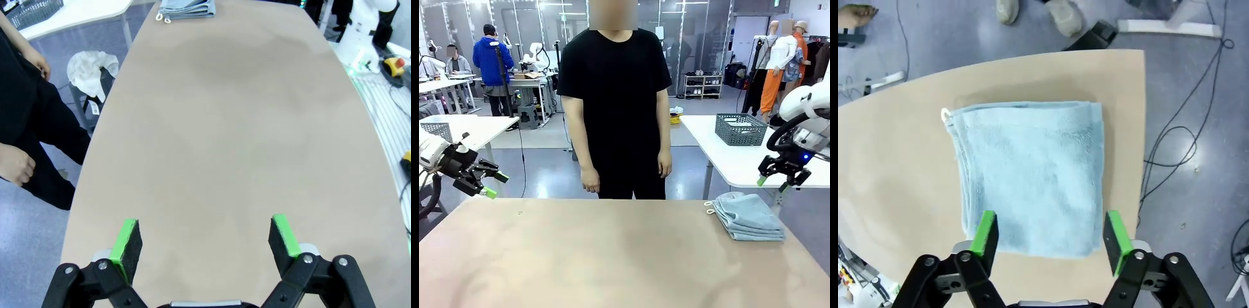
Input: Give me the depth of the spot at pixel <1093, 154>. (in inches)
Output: About 9.4 inches
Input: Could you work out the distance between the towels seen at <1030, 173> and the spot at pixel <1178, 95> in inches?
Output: About 39.2 inches
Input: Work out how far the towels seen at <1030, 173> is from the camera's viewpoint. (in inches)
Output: About 10.4 inches
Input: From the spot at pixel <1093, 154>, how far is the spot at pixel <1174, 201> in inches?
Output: About 43.5 inches
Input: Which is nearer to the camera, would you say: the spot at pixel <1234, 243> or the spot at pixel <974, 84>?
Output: The spot at pixel <974, 84>
